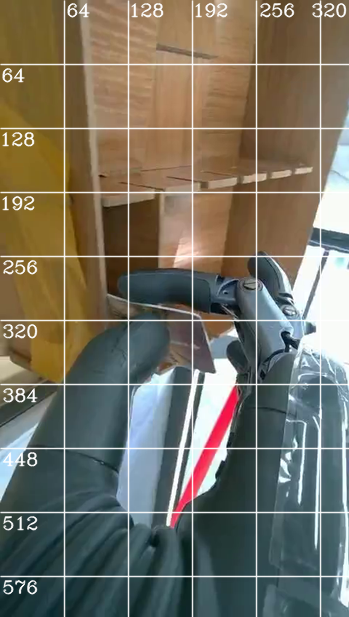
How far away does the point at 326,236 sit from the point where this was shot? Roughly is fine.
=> 340 cm
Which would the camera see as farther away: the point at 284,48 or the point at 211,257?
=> the point at 211,257
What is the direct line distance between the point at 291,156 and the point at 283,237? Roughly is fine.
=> 6 cm
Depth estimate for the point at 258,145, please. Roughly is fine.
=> 23 cm
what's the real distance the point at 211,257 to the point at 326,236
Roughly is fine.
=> 359 cm
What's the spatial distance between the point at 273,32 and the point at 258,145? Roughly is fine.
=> 6 cm
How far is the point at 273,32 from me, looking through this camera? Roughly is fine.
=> 19 cm
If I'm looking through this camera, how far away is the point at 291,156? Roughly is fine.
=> 22 cm
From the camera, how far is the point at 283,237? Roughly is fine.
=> 24 cm
